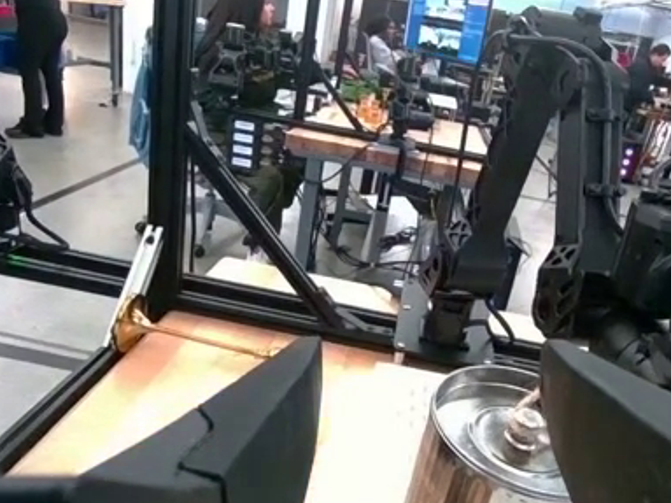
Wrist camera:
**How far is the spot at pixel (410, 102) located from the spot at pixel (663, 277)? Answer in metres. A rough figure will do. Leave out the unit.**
1.71

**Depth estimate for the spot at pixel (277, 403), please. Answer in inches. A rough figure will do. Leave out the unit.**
3

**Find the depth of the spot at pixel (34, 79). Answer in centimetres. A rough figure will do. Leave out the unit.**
412

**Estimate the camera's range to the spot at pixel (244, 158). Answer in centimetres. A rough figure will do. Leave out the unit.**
209

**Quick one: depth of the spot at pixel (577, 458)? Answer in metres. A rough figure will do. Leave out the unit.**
0.09

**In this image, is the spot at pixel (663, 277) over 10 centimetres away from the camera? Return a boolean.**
true

